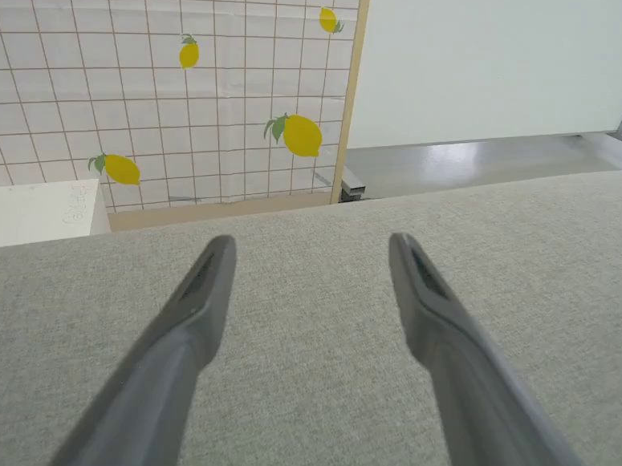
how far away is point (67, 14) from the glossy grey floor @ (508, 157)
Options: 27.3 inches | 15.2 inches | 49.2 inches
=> 49.2 inches
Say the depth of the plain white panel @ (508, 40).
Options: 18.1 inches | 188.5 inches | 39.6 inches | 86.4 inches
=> 39.6 inches
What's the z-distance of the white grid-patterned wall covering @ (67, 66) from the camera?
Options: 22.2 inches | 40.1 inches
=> 22.2 inches
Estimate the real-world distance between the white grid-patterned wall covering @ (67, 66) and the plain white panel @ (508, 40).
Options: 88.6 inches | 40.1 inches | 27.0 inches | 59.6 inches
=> 40.1 inches
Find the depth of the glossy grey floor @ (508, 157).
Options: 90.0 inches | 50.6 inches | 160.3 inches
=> 50.6 inches
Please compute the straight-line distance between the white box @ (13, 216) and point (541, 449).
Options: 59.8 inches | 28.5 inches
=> 28.5 inches
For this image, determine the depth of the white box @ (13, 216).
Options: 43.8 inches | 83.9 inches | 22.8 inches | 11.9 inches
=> 22.8 inches
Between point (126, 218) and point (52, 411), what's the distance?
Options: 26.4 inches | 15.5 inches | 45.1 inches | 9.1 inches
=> 26.4 inches
